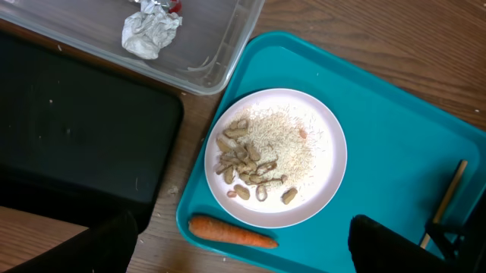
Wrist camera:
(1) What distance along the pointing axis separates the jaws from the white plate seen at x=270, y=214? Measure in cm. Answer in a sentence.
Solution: Depth-wise, along the approach, the white plate seen at x=270, y=214 lies in front of the fingers by 18.9 cm.
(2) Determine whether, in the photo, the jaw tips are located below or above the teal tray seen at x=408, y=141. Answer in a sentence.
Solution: In the photo, the jaw tips are below the teal tray seen at x=408, y=141.
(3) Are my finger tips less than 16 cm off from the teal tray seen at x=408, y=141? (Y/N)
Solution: N
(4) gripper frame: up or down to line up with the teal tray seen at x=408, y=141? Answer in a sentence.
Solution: In gripper coordinates, the vertical direction toward the teal tray seen at x=408, y=141 is down.
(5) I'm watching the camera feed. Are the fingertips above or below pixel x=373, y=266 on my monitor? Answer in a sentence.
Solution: In the picture, the fingertips are above pixel x=373, y=266.
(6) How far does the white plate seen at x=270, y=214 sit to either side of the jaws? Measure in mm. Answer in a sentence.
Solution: To line the gripper up with the white plate seen at x=270, y=214, it needs to move 38 mm to the right.
